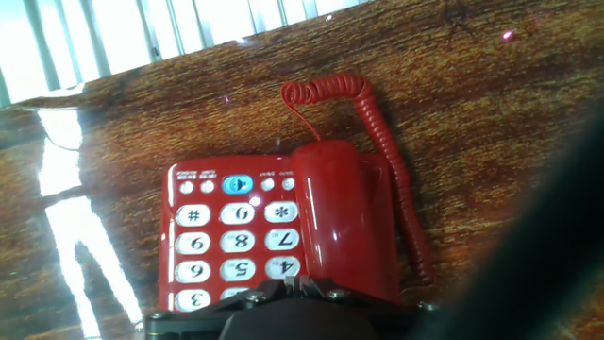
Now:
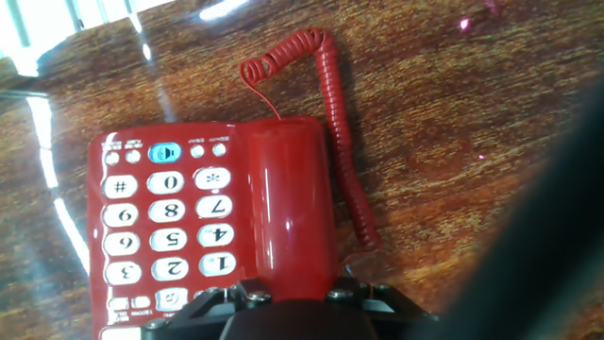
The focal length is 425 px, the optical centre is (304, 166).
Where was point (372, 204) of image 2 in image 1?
[429, 240]
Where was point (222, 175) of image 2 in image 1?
[290, 208]
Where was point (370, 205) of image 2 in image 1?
[427, 241]
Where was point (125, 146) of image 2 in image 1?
[199, 176]
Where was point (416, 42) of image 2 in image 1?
[482, 84]
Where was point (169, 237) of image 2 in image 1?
[238, 267]
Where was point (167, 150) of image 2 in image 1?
[239, 182]
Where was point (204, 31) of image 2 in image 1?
[276, 67]
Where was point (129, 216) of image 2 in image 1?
[201, 245]
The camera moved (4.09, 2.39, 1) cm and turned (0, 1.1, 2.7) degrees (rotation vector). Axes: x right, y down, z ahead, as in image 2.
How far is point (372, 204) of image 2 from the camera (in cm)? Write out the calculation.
Same point in image 1: (429, 240)
Lens distortion: small
Corrected for the turn = (429, 240) rotated by (0, -1.1, -2.7) degrees = (424, 234)
Disparity in x = 424 - 372 = 52 px
Pixels from centre = 424 - 304 = 120 px
Depth = (focal length * move right - pixels from centre * move ahead) / disparity = (425 * 4.09 - 120 * 1) / 52 = (1738.25 - 120) / 52 = 1618.25 / 52 = 31.1 cm
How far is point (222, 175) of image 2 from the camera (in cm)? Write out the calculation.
Same point in image 1: (290, 208)
Lens distortion: small
Corrected for the turn = (290, 208) rotated by (0, -1.1, -2.7) degrees = (284, 209)
Disparity in x = 284 - 222 = 62 px
Pixels from centre = 284 - 304 = -20 px
Depth = (focal length * move right - pixels from centre * move ahead) / disparity = (425 * 4.09 - (-20) * 1) / 62 = (1738.25 - (-20)) / 62 = 1758.25 / 62 = 28.4 cm
